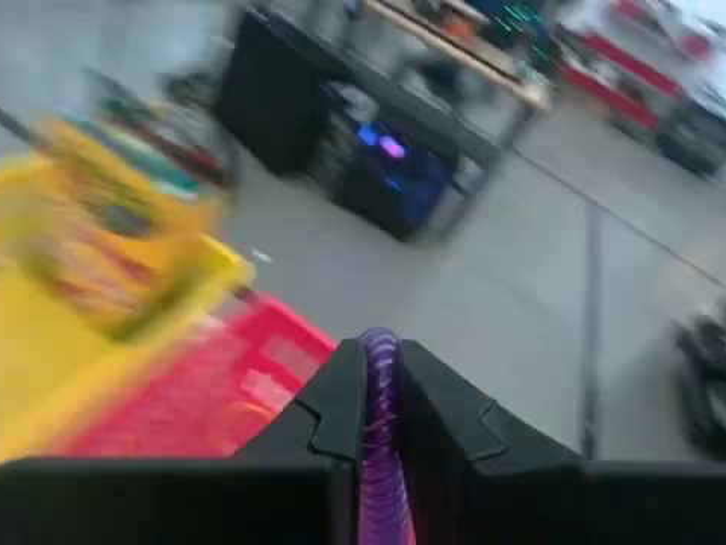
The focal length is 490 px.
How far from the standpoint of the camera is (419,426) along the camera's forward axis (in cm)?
8.0

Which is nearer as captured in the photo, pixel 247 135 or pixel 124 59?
pixel 247 135

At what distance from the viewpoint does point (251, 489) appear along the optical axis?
3.3 cm

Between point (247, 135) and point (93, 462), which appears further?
point (247, 135)

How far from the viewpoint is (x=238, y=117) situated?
2370 mm

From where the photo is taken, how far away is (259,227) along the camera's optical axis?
200.8 cm

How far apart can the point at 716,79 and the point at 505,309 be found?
3938 millimetres

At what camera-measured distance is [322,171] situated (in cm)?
254.6

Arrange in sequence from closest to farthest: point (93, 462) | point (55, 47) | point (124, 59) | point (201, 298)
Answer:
point (93, 462), point (201, 298), point (55, 47), point (124, 59)

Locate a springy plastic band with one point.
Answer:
(378, 439)

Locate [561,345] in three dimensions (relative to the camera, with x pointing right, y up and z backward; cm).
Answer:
(93.8, -34.7, -235.3)

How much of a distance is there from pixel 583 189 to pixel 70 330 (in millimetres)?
4445

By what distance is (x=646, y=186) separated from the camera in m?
4.96

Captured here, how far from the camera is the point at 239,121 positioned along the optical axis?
93.30 inches

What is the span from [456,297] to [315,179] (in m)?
0.94

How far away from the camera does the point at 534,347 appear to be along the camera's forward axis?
7.350 feet

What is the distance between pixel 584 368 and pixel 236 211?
67.69 inches

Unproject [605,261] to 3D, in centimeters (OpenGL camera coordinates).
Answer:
(163.5, 7.6, -336.9)
